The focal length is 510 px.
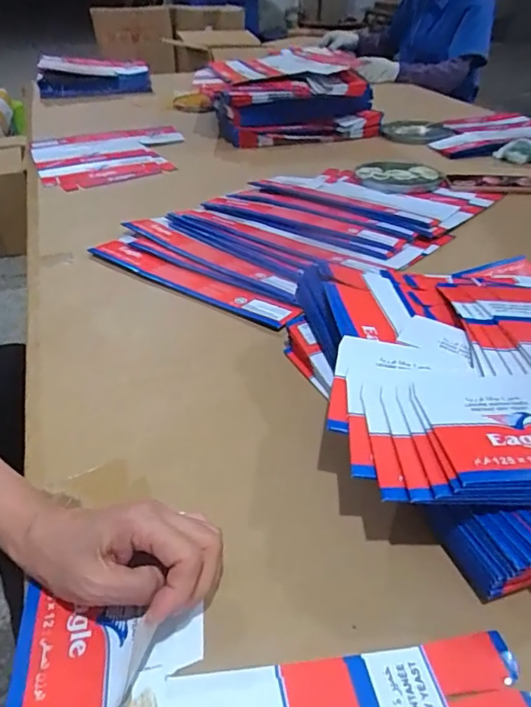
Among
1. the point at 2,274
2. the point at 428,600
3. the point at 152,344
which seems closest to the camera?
the point at 428,600

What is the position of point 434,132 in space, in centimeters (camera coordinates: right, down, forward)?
(39.4, -51.5, 118.6)

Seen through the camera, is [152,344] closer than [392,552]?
No

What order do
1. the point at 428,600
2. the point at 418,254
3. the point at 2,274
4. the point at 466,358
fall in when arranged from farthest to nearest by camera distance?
the point at 2,274 > the point at 418,254 > the point at 466,358 > the point at 428,600

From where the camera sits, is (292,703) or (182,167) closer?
(292,703)

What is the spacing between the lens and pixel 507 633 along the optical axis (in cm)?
32.0

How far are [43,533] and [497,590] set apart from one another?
0.957 feet

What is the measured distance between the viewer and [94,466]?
43.8 centimetres

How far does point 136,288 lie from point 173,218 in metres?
0.181

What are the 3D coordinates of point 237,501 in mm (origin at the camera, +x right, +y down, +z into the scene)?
(-22, 118, 405)

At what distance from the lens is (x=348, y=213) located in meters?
0.818

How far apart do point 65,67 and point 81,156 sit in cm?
65.2

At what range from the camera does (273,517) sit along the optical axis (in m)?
0.395

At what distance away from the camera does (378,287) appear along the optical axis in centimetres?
54.5

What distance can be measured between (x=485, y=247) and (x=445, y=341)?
0.431 metres

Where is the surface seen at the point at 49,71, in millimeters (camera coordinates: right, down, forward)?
(-633, -827, 1491)

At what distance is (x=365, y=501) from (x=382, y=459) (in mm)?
64

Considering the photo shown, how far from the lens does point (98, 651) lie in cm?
31.3

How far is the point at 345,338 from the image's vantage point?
45.4 cm

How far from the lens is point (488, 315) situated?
497mm

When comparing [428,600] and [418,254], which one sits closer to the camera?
[428,600]

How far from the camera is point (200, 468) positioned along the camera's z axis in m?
0.430

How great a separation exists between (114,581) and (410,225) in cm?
65.5
